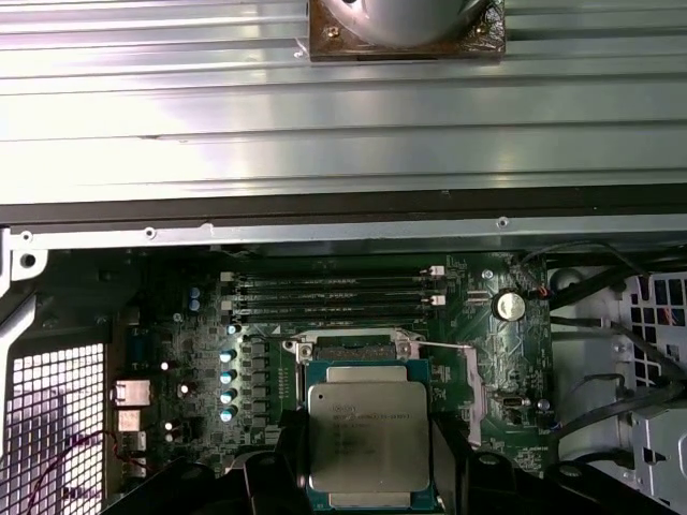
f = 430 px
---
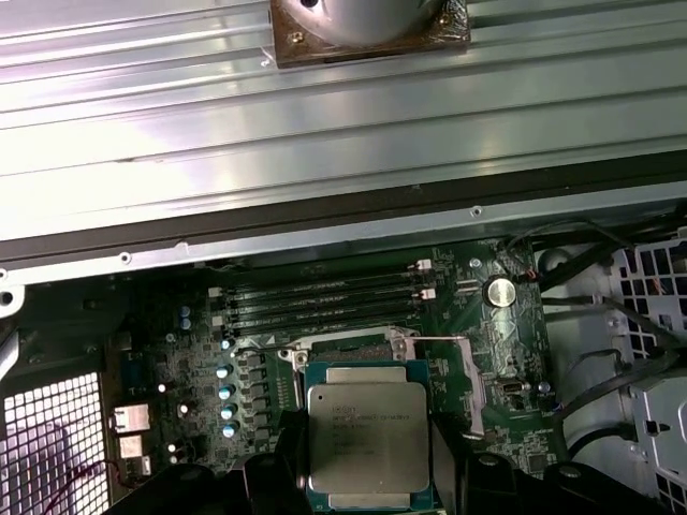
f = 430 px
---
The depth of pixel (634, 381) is 23.3 centimeters.
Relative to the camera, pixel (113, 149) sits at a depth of 35.0 centimeters.
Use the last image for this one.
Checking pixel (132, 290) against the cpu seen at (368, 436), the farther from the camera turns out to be pixel (132, 290).
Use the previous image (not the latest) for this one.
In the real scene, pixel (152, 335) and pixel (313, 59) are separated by 25.3 centimeters, point to point.
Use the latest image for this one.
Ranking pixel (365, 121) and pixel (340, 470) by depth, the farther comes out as pixel (365, 121).
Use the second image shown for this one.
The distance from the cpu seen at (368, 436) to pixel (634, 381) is 17.2 centimeters.
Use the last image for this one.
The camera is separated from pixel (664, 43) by 34.2 centimeters.
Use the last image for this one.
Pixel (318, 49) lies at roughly 34.2 centimeters from the camera.
